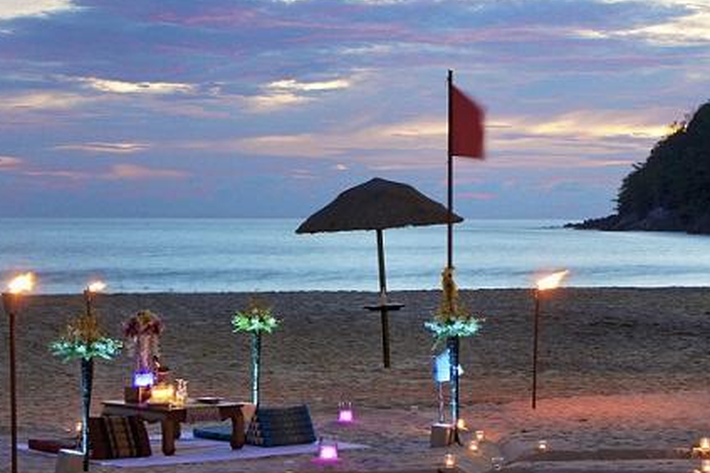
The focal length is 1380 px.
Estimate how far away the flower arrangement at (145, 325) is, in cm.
1252.3
